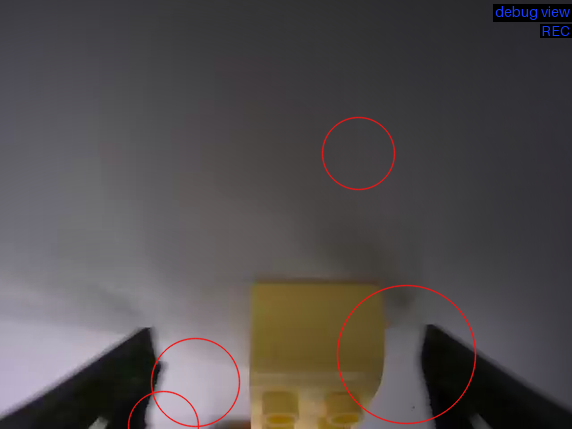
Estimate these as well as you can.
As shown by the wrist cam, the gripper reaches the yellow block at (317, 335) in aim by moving up.
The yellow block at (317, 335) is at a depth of 8.2cm.
